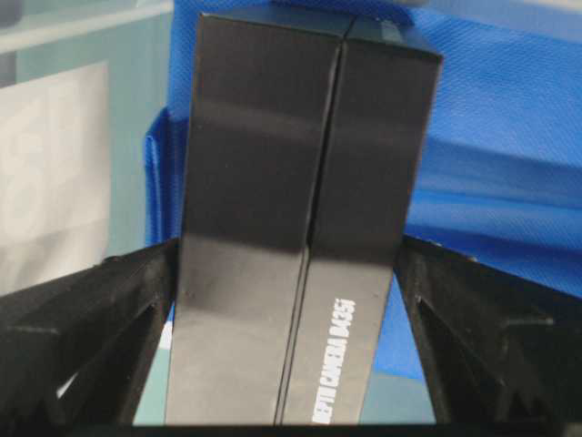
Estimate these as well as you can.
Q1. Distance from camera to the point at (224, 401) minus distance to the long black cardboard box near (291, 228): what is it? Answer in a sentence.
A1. The depth of the point at (224, 401) exceeds that of the long black cardboard box near (291, 228) by 2.1 cm.

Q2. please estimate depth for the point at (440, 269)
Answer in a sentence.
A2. The point at (440, 269) appears at a camera distance of 11.7 cm.

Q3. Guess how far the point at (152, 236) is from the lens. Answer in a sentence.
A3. Measured from the camera, the point at (152, 236) is 21.1 cm away.

